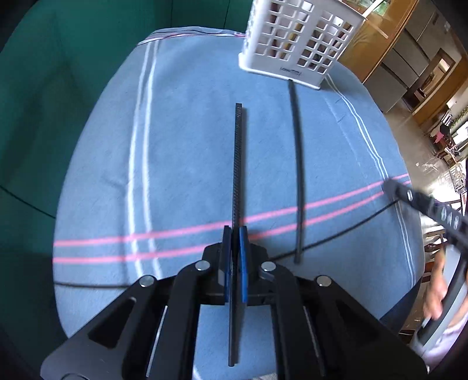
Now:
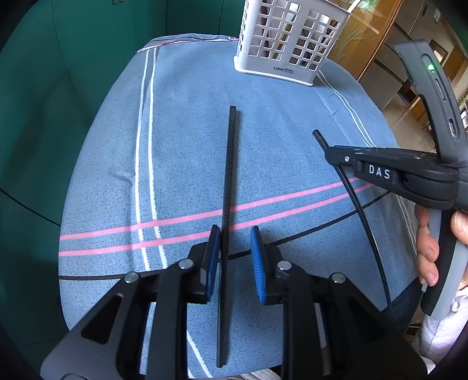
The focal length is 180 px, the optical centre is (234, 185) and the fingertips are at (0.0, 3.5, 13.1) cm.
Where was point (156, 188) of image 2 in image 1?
[151, 197]
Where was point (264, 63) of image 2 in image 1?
[271, 62]
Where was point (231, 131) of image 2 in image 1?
[237, 130]
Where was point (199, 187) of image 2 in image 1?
[195, 199]
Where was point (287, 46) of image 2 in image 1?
[296, 46]
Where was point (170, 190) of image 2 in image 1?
[166, 200]
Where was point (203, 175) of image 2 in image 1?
[200, 185]
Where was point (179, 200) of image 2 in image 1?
[174, 211]
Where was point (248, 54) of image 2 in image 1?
[254, 52]
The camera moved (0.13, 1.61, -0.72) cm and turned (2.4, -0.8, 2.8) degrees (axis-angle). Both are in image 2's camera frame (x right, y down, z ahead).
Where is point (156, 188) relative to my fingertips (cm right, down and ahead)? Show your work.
Match in image 1: (151, 197)
Lens distortion: too large to triangulate
Estimated depth: about 13.8 cm
Right of the camera: about -6.4 cm
Down from the camera: about 0.2 cm
From the fingertips = (right, down, depth) - fingertips = (-6.4, 0.2, 13.8) - (0.0, 3.5, 13.1) = (-6.4, -3.3, 0.7) cm
Would closing now pinch that exact spot? no
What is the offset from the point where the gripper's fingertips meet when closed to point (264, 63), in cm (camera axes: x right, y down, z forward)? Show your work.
Match in image 1: (271, 62)
Lens distortion: too large to triangulate
Estimated depth: about 22.4 cm
Right of the camera: about 4.6 cm
Down from the camera: about -18.6 cm
From the fingertips = (right, down, depth) - fingertips = (4.6, -18.6, 22.4) - (0.0, 3.5, 13.1) = (4.6, -22.1, 9.3) cm
Would closing now pinch that exact spot? no
